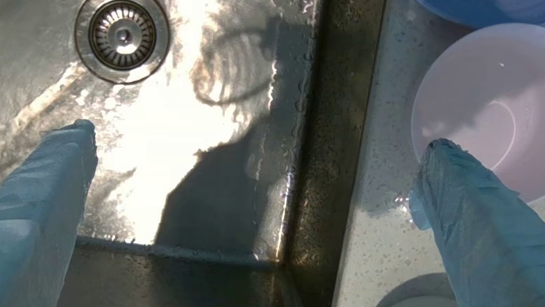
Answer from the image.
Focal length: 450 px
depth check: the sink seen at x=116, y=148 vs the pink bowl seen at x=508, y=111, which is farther the sink
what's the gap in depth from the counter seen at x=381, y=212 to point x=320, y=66 0.172 meters
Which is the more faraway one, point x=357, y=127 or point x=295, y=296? point x=295, y=296
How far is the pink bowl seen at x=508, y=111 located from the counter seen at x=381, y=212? 0.117 meters
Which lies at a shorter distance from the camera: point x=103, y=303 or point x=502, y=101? point x=502, y=101
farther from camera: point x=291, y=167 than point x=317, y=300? yes
